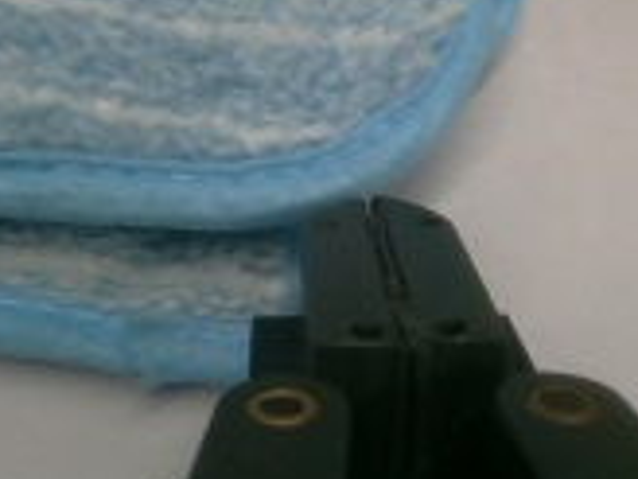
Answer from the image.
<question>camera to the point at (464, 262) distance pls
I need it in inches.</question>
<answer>Around 3.5 inches.</answer>
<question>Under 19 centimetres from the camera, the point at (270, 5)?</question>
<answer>Yes.</answer>
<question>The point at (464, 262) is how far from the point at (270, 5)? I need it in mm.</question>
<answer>approx 46 millimetres</answer>
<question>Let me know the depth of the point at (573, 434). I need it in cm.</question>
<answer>6.8 centimetres from the camera.</answer>
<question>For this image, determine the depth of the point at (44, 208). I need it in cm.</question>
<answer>10.1 centimetres or so.</answer>
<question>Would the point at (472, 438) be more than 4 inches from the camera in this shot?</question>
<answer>No.</answer>
